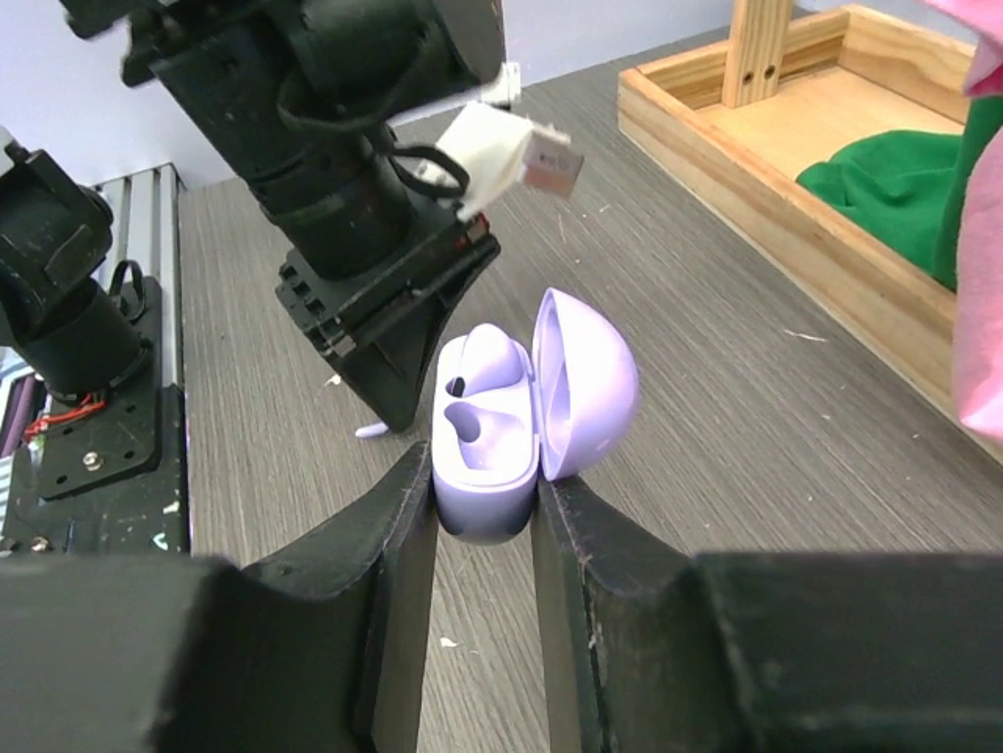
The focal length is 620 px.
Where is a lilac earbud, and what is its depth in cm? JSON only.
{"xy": [492, 364], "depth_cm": 13.0}
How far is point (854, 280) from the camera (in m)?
0.346
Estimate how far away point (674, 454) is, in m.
0.327
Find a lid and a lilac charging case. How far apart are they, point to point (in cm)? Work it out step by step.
Lid: at (583, 360), depth ≈ 11.2 cm
Lilac charging case: at (566, 414), depth ≈ 11.4 cm
Offset across the image ≈ 1.0 cm
Depth offset = 11.4 - 11.2 = 0.2 cm
Total distance = √(offset across the image² + depth offset²) = √(1.0² + 0.2²) = 1.0 cm
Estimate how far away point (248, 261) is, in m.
0.501
